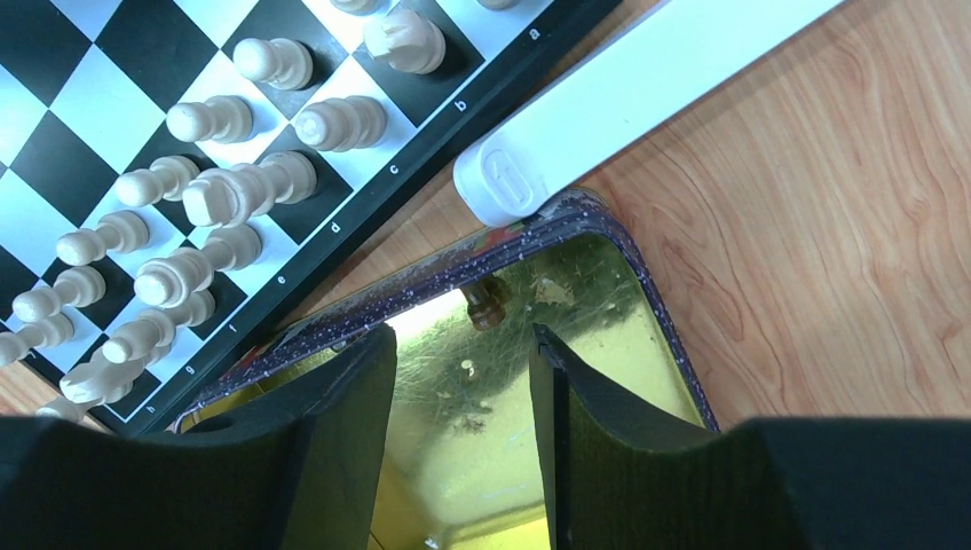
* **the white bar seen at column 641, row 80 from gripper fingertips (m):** 0.096
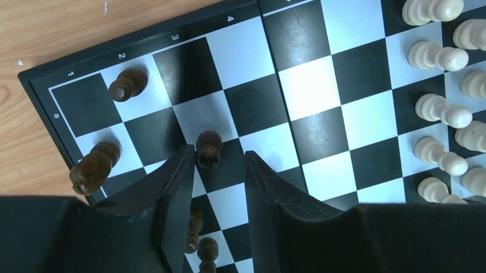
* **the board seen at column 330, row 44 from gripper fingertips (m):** 0.087
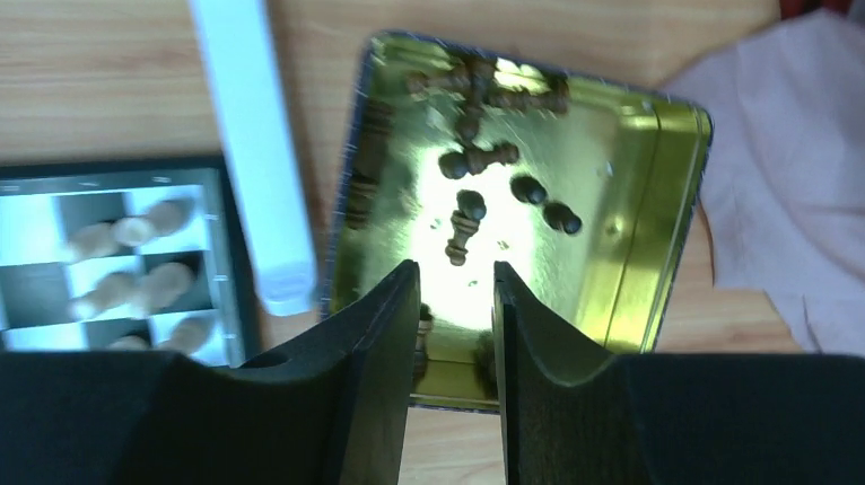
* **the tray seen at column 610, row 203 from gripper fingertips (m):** 0.165
